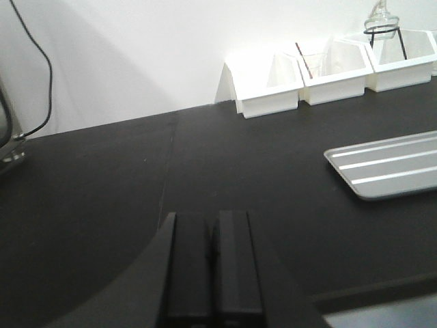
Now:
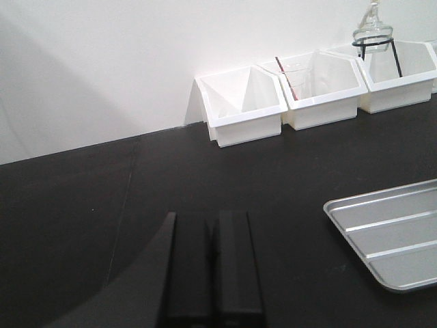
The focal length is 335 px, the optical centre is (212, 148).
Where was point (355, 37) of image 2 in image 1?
[366, 26]
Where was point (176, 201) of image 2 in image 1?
[211, 154]
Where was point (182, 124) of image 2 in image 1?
[213, 102]
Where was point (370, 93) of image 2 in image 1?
[375, 73]
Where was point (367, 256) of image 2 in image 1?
[352, 182]
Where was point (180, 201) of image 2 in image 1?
[214, 154]
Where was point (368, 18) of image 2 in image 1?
[377, 9]
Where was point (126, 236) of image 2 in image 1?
[174, 175]
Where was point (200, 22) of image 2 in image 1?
[231, 13]
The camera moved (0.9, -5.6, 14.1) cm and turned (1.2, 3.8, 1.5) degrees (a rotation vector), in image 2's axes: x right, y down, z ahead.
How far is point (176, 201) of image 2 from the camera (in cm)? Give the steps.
Match in image 1: (211, 154)
Lens distortion: small
With the camera's turn undone = (211, 154) rotated by (-1.2, -3.8, -1.5) degrees = (189, 161)
Disparity in y = 161 − 201 = -40 px
Pixels from centre = 161 − 148 = 13 px
Depth = (focal length × move down − pixels from centre × move ahead) / disparity = (335 × (-5.6) − 13 × 14.1) / (-40) = (-1876 − 183.3) / (-40) = -2059.3 / (-40) = 51.5 cm
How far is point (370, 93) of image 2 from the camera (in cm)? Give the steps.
Match in image 1: (375, 73)
Lens distortion: small
With the camera's turn undone = (375, 73) rotated by (-1.2, -3.8, -1.5) degrees = (346, 79)
Disparity in x = 346 − 370 = -24 px
Pixels from centre = 346 − 212 = 134 px
Depth = (focal length × move right − pixels from centre × move ahead) / disparity = (335 × 0.9 − 134 × 14.1) / (-24) = (301.5 − 1889.4) / (-24) = -1587.9 / (-24) = 66.2 cm
